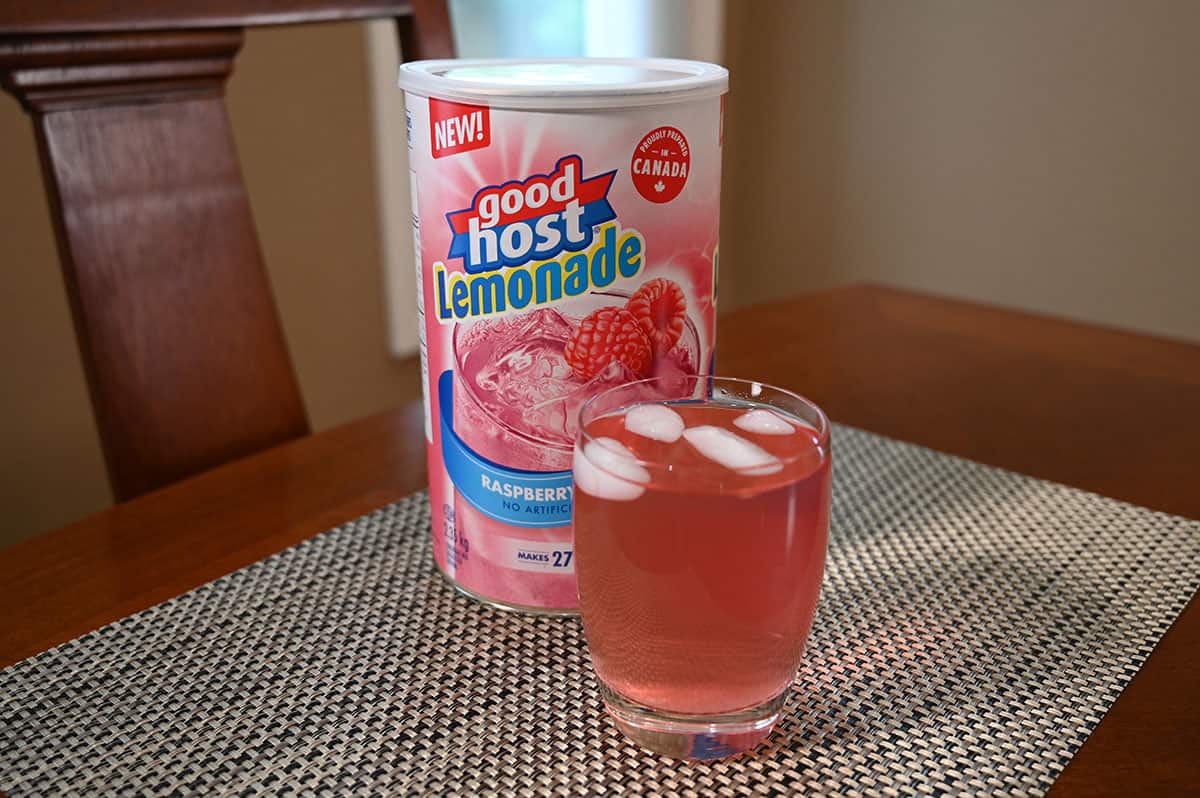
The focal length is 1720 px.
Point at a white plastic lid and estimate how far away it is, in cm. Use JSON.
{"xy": [565, 82], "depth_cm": 61.0}
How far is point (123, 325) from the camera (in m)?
0.825
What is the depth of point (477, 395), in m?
0.633
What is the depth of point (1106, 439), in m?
0.841
